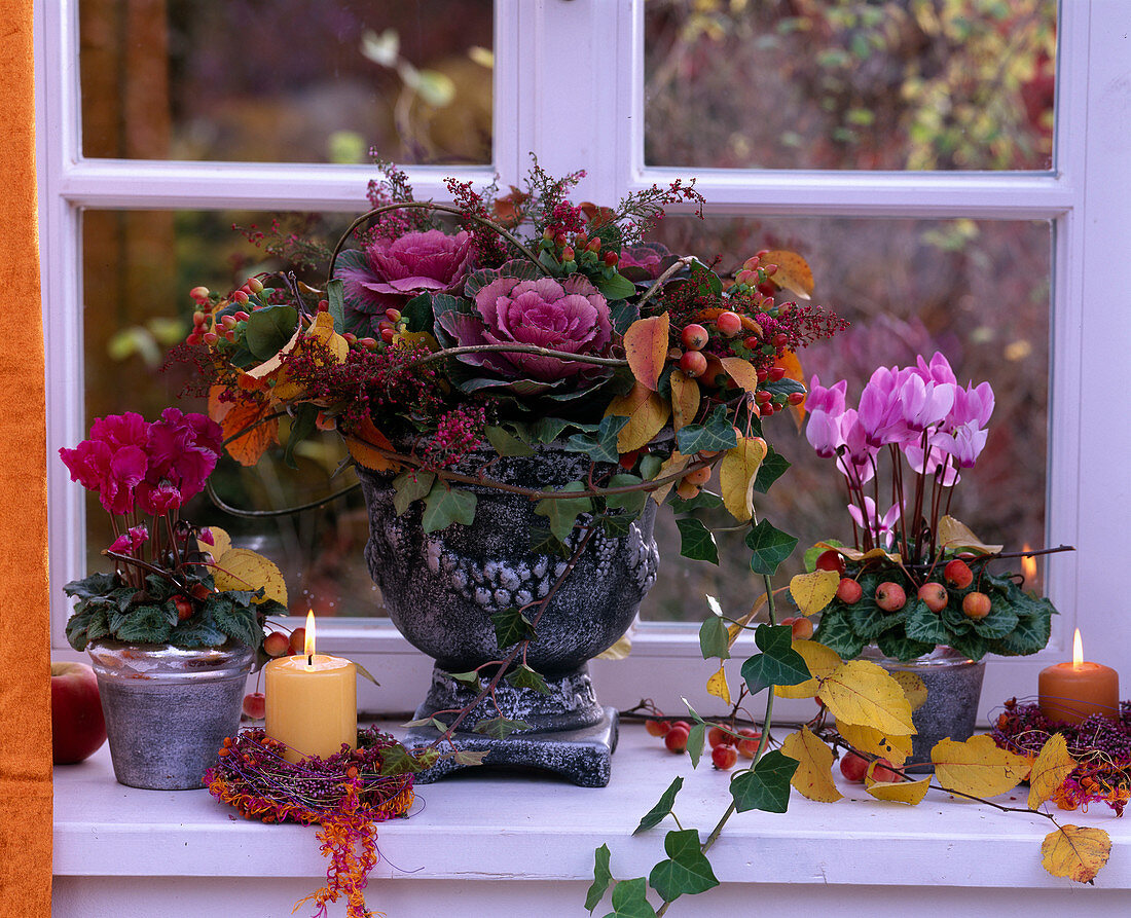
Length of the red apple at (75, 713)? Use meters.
I make the red apple at (75, 713) about 0.078 m.
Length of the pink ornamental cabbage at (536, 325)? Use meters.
I make the pink ornamental cabbage at (536, 325) about 0.115 m.
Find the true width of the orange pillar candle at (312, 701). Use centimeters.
6.5 cm, roughly.
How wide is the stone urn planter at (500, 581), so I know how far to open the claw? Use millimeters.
Looks like 190 mm.
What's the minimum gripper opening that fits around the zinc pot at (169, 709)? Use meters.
My estimate is 0.123 m.
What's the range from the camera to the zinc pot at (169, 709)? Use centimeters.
Estimated at 115.4 cm.
